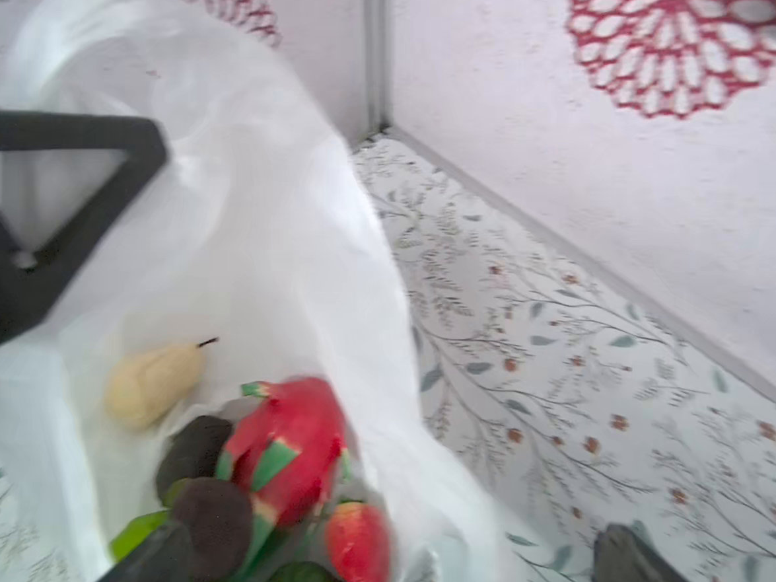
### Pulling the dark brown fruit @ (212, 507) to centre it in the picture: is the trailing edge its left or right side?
left

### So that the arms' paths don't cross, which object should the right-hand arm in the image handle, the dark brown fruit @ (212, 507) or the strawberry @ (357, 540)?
the strawberry

